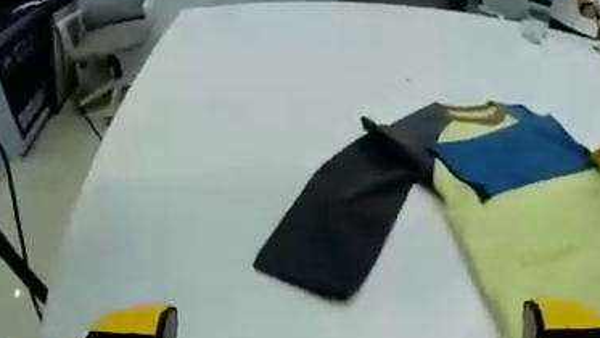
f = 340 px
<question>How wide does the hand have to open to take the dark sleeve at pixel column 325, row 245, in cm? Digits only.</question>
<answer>9.0</answer>
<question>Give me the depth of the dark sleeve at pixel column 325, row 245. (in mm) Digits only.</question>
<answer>281</answer>
